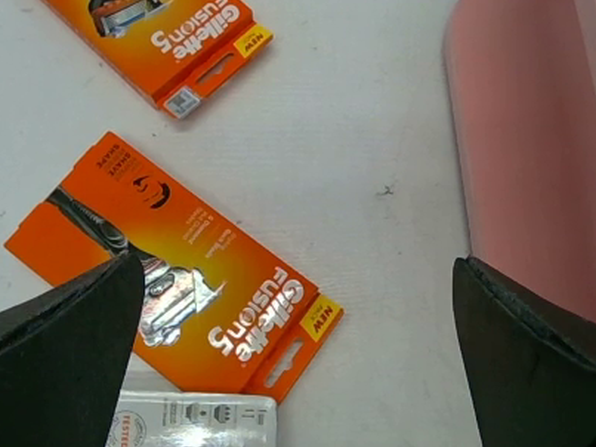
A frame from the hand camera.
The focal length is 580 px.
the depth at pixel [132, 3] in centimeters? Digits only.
41.3
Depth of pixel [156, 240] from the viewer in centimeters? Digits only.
37.1
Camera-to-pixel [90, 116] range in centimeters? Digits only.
41.5
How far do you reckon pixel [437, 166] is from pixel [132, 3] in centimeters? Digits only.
24.9
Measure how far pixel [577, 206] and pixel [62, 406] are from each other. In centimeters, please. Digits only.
37.0
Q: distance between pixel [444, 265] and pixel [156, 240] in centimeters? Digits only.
19.4
